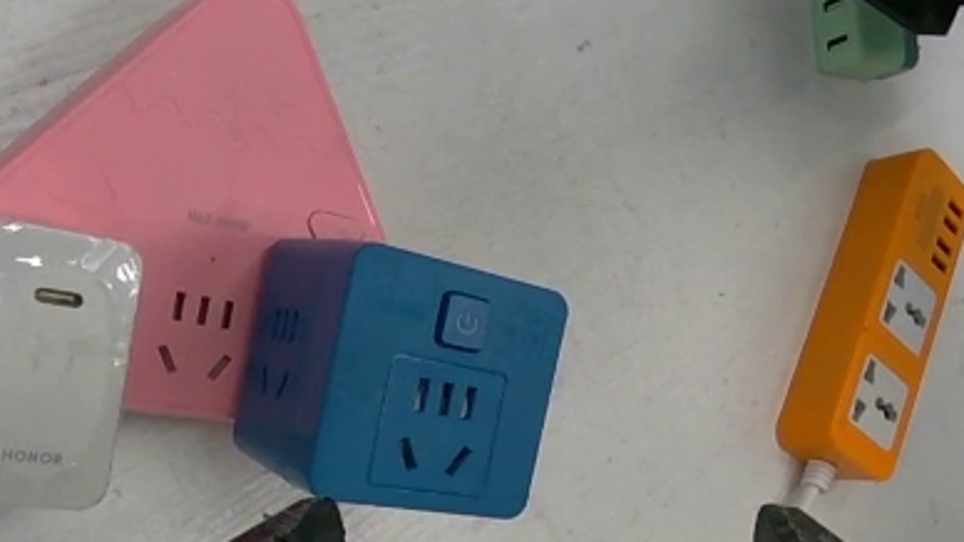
Please say which is closer to the gripper's fingertips: the blue cube socket or the white charger.
the blue cube socket
Using the wrist camera's axes, express the position of the blue cube socket at (413, 389) relative to the pink triangular socket block at (214, 135) as left/right, up/down and forward/back distances.
right by 5.5 cm, down by 6.6 cm, back by 2.4 cm
